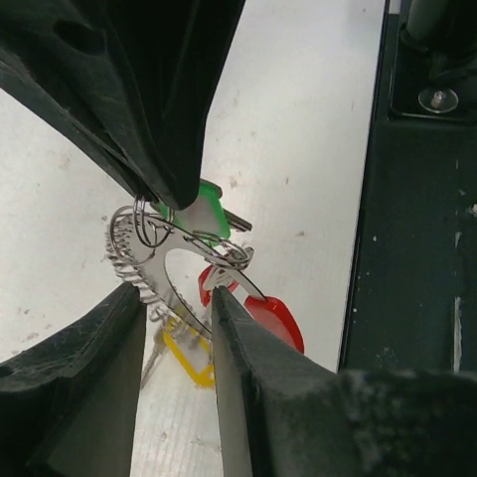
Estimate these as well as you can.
Operator: Does `assert z(the yellow tag located at column 188, row 363) <= z(the green tag located at column 207, row 214)` pass, with z the distance along the camera's optical axis?
Robot: no
Operator: If an ultrasonic sensor beside the lens pinged both, which echo would return first: the yellow tag located at column 188, row 363 or the green tag located at column 207, row 214?
Robot: the green tag
